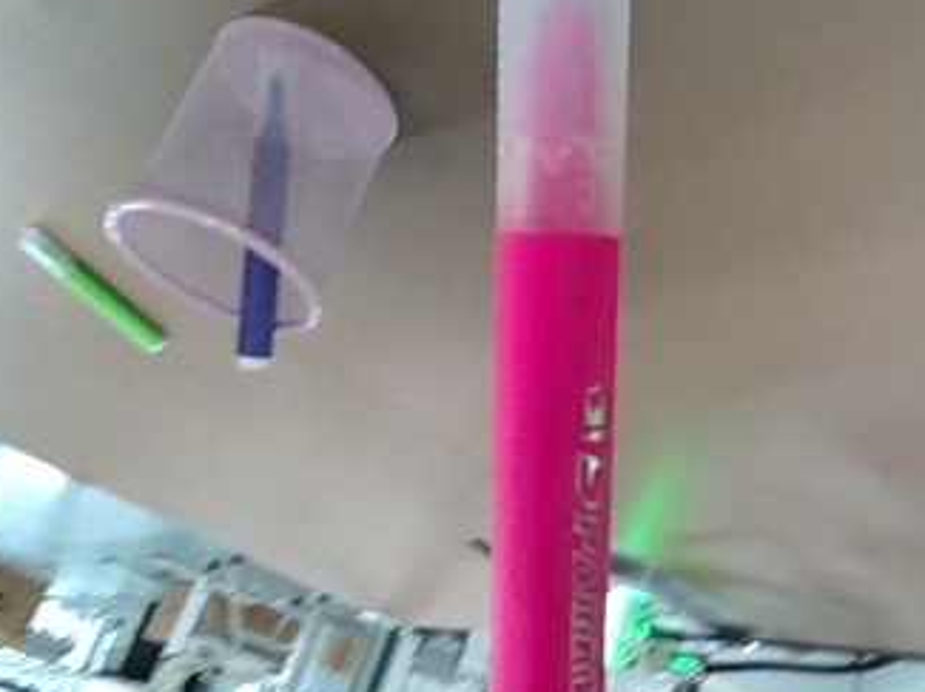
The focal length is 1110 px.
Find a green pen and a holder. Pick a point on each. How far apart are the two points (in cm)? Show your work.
Green pen: at (92, 289), depth ≈ 75.8 cm
Holder: at (263, 158), depth ≈ 43.3 cm
Difference across the image ≈ 22.6 cm
Depth difference = 75.8 - 43.3 = 32.5 cm
Straight-line distance = sqrt(difference across the image^2 + depth difference^2) = sqrt(22.6^2 + 32.5^2) = 39.6 cm
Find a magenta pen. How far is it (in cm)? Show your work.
Pixel: (556, 533)
Opposite edges: (493, 431), (612, 434)
Size in pixels = sqrt((612 - 493)^2 + (434 - 431)^2) = 119 px
Actual size ≈ 1.5 cm
Depth = focal length * actual size / size in pixels = 1110 * 1.5 / 119 = 14.0 cm
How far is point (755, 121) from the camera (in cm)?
41.2
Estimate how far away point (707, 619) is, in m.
1.083
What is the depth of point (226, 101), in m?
0.437
